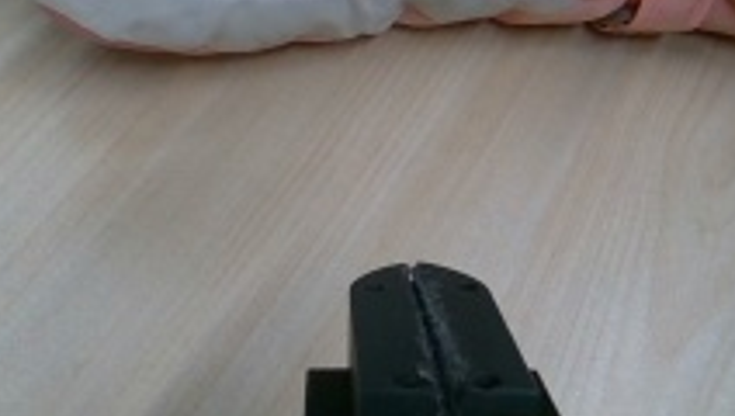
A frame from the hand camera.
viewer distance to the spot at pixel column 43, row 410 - 5.2 inches
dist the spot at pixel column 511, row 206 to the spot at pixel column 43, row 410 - 4.3 inches
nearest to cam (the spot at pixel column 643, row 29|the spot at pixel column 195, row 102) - the spot at pixel column 195, row 102
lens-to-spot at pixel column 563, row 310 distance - 6.6 inches
